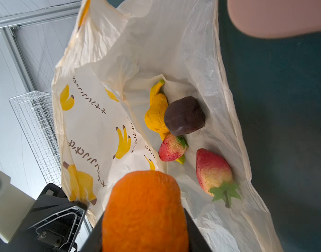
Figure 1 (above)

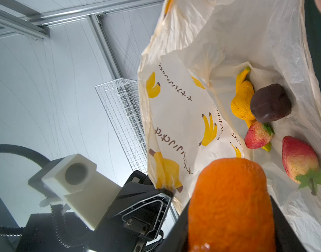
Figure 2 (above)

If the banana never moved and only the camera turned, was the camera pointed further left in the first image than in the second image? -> no
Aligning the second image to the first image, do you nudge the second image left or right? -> left
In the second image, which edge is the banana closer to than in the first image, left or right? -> right
